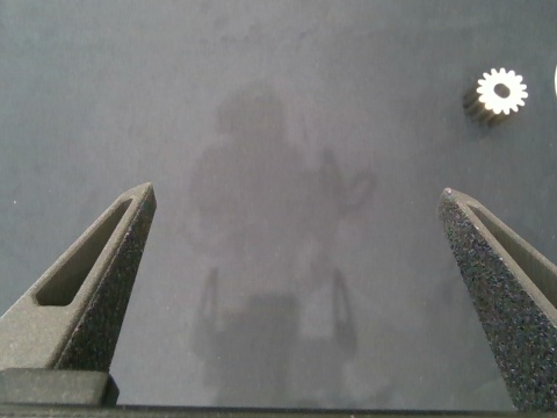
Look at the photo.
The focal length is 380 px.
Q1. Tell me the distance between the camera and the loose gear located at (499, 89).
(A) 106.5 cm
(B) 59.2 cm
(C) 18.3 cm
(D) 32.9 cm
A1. (D) 32.9 cm

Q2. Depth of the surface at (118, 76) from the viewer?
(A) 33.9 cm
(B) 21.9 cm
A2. (A) 33.9 cm

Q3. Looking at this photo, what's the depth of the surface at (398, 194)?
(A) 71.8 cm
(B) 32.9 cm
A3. (B) 32.9 cm

